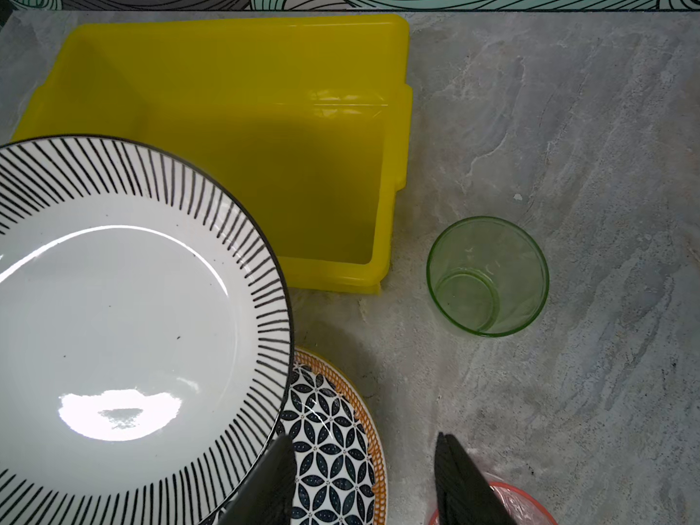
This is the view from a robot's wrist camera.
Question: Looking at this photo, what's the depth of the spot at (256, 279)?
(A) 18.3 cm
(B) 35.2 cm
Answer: A

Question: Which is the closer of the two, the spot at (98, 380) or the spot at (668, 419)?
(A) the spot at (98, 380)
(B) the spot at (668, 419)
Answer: A

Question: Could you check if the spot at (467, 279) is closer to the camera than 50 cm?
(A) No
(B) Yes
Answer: B

